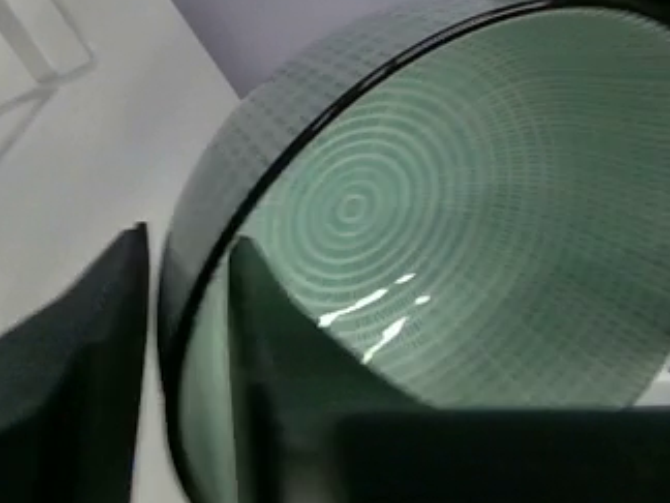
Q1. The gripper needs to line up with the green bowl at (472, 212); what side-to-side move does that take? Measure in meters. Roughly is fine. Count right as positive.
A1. 0.06

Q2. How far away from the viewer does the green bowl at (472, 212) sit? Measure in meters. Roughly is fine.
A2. 0.17

